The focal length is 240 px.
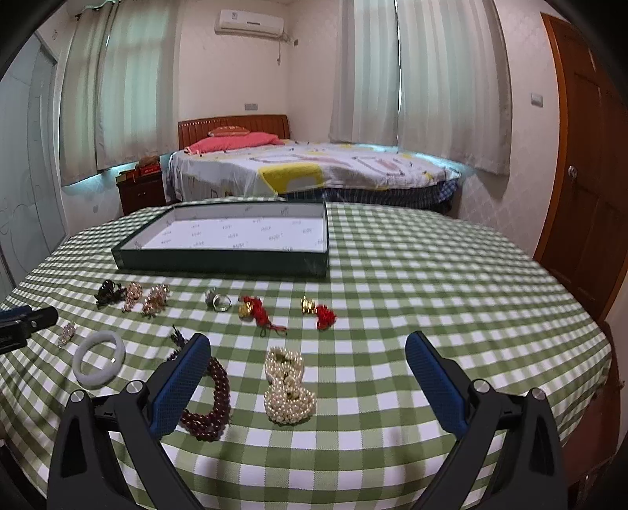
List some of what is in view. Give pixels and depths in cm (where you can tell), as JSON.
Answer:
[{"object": "bed", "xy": [314, 168], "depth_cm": 71.4}, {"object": "pearl bracelet", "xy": [289, 385]}, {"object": "silver ring", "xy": [218, 302]}, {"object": "wooden door", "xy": [584, 177]}, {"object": "dark red bead bracelet", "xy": [212, 405]}]

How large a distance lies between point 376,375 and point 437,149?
67.16 inches

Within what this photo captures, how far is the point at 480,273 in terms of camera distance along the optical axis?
0.298 m

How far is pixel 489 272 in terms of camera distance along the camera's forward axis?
300 mm

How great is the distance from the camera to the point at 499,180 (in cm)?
111.7

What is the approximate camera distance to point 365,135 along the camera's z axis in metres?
1.776

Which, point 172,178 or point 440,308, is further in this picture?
point 172,178

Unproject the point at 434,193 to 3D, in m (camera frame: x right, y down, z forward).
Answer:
(0.761, -0.450, 1.233)

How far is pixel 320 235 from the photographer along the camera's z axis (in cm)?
39.0

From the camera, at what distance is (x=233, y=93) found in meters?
2.139

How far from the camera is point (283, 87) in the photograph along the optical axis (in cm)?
241.8

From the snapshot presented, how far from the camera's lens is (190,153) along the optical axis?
6.052 ft

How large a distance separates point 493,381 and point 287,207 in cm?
42.4

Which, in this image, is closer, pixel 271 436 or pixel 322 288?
pixel 271 436

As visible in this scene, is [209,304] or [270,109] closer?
[209,304]

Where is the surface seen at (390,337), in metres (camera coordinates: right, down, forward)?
(0.077, 0.062, 0.203)

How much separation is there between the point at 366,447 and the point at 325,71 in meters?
2.805

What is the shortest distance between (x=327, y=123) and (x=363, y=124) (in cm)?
58.0
